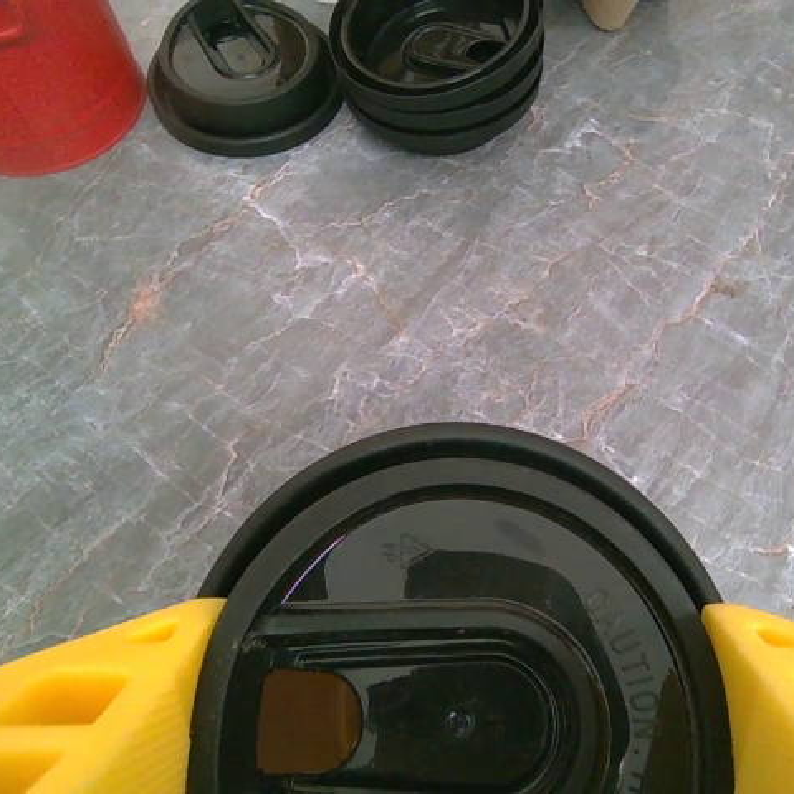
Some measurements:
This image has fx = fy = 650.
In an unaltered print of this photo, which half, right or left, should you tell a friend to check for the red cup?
Left.
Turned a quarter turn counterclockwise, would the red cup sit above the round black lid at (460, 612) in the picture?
No.
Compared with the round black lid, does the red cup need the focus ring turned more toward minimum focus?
No.
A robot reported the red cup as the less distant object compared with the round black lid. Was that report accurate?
No.
